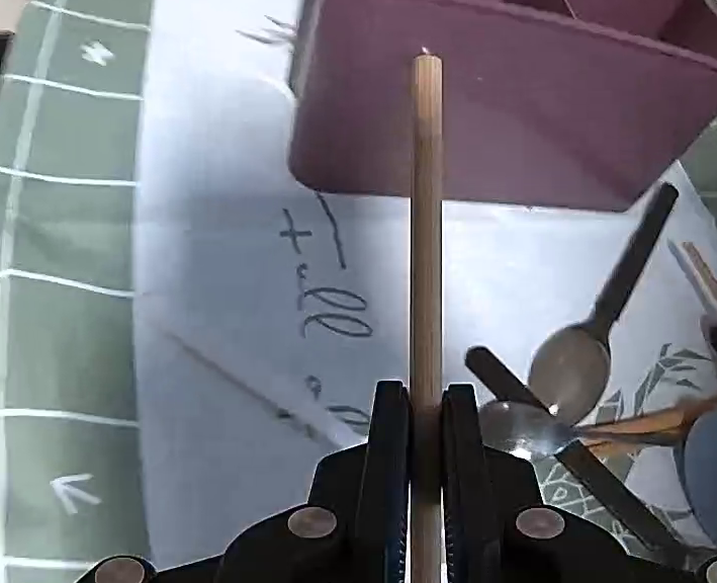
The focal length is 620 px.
How far is pixel <624, 521> to pixel <681, 12>, in m?
0.237
how far away is pixel <395, 355> from the camera in this shot
In m, please.
0.233
Is pixel <482, 467> at less than 0.21 m from the camera? Write 1 for yes and 0 for no.
1
Seen from the camera, which is farther off, pixel <624, 521> or pixel <247, 40>?
pixel <247, 40>
Pick the nearer of pixel <238, 269> and pixel <75, 467>.
pixel <75, 467>
What's the depth of pixel <681, 12> in this frame, in m?
0.254
Tell me the distance between pixel <482, 467> and pixel <247, 40>. In m, please.
0.255
